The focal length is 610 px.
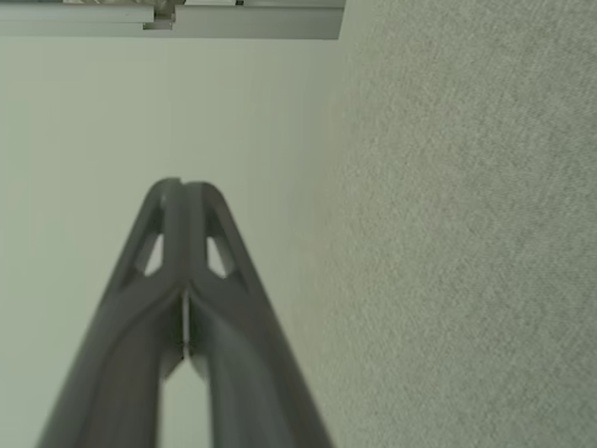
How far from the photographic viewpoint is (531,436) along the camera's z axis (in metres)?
0.246

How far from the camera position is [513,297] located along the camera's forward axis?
247 millimetres

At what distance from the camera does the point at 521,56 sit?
0.755 feet

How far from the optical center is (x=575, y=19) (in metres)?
0.203

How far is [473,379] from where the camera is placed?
278mm

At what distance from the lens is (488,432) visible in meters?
0.270
